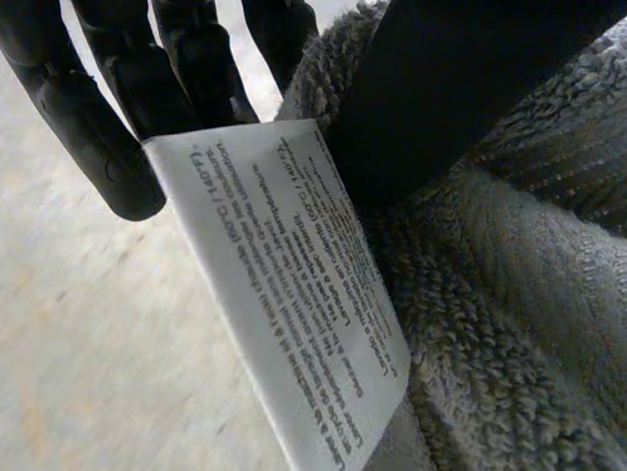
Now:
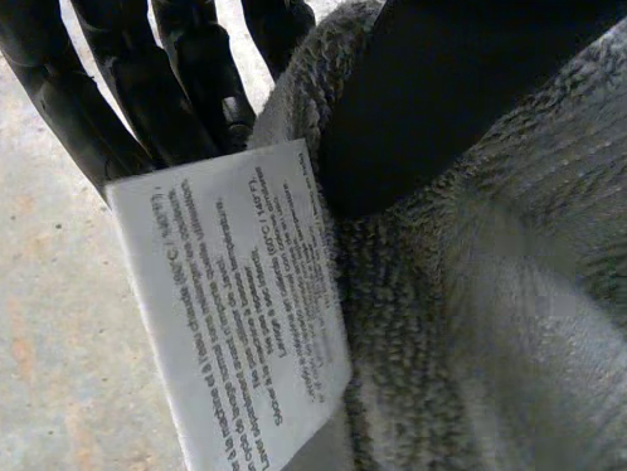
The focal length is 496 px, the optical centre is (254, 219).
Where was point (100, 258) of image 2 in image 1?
[104, 325]
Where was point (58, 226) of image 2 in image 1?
[61, 296]
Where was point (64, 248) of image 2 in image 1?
[69, 318]
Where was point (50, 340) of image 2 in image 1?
[60, 412]
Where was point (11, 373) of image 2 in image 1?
[23, 450]
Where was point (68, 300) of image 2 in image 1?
[76, 369]
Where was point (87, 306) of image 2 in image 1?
[95, 374]
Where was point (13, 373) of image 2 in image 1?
[24, 450]
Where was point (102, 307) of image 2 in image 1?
[110, 374]
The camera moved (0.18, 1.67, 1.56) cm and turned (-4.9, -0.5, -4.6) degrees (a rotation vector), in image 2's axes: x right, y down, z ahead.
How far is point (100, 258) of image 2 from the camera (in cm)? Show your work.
Same point in image 1: (104, 325)
Lens distortion: small
With the camera's turn undone = (104, 325) rotated by (4.9, 0.5, 4.6) degrees = (104, 269)
Parallax in y = 269 − 258 = 11 px
Pixels from centre = 269 − 219 = 50 px
Depth = (focal length × move down − pixels from centre × move ahead) / parallax = (496 × 1.67 − 50 × 1.56) / 11 = (828.32 − 78) / 11 = 750.32 / 11 = 68.2 cm
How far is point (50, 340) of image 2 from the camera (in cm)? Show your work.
Same point in image 1: (60, 412)
Lens distortion: small
With the camera's turn undone = (60, 412) rotated by (4.9, 0.5, 4.6) degrees = (57, 349)
Parallax in y = 349 − 340 = 9 px, too small to triangulate
Depth ≈ 62.4 cm
